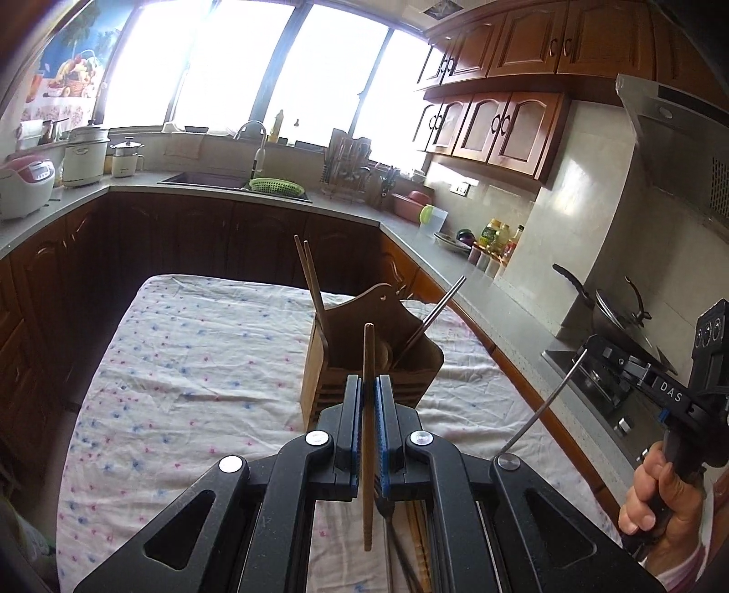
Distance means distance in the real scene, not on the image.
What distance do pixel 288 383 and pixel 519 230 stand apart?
1235mm

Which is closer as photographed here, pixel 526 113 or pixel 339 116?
pixel 526 113

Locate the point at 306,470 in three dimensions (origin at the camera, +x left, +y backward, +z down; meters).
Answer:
(0.016, -0.064, 0.042)

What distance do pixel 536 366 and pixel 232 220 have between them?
1.271 m

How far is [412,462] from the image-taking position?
0.241 ft

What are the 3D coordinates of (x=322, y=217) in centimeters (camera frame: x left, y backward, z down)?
(22.0, -125.3, -44.2)

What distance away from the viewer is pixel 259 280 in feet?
4.341

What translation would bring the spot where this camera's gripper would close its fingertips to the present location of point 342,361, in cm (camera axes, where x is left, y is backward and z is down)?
(2.9, -17.2, 1.8)

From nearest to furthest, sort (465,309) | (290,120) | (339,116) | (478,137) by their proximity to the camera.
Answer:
(465,309) → (478,137) → (290,120) → (339,116)

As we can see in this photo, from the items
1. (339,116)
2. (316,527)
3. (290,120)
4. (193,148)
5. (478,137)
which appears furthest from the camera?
(339,116)

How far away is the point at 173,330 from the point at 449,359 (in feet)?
1.727

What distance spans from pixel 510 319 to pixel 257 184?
4.080 ft

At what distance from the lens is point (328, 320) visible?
30.4 cm

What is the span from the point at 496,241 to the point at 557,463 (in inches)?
43.51

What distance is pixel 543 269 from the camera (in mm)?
844

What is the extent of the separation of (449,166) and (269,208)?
1294 mm

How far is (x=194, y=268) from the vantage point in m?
1.170

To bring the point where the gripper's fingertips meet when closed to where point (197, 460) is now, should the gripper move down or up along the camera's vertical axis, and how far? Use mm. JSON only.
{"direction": "down", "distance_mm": 126}

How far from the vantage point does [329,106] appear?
4.980 feet

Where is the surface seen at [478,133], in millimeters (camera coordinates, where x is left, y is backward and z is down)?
(-533, -1089, -870)

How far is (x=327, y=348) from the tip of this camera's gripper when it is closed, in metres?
0.139

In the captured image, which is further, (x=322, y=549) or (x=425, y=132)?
(x=425, y=132)

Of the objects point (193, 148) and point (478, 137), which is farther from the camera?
point (193, 148)

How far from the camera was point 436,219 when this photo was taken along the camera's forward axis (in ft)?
4.518

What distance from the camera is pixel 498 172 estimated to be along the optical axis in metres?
1.088

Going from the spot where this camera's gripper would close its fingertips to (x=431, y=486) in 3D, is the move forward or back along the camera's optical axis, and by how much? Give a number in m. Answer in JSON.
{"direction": "back", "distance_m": 0.065}

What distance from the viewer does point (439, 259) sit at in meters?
1.064
